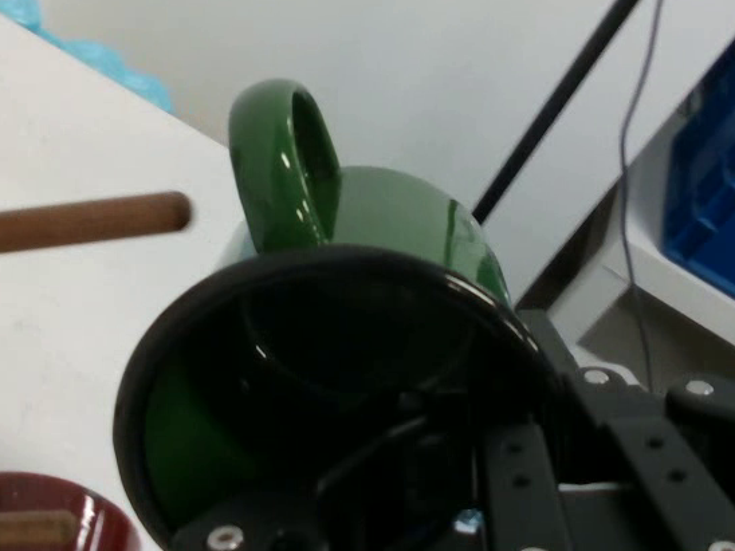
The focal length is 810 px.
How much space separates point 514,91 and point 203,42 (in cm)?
42.3

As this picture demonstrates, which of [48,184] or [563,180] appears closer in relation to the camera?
[48,184]

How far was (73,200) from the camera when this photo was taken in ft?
1.907

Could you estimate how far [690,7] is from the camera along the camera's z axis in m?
0.924

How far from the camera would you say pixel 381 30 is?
1.040 metres

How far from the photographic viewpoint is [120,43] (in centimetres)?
113.1

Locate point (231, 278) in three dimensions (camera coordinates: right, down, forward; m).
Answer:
(-0.023, 0.000, 0.140)

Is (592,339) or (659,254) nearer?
(659,254)

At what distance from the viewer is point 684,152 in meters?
1.333

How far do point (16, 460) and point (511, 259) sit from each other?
87.7 cm

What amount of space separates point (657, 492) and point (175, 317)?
8.3 centimetres

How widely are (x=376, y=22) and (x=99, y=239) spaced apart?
0.922 metres

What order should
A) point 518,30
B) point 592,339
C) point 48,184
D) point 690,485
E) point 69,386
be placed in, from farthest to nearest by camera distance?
point 592,339 > point 518,30 > point 48,184 > point 69,386 > point 690,485

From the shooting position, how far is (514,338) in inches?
5.75

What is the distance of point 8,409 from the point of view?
1.453 ft

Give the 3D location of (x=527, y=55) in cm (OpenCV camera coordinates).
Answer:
(20.3, -28.0, 102.6)

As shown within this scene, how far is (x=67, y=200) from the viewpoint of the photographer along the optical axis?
56.7cm
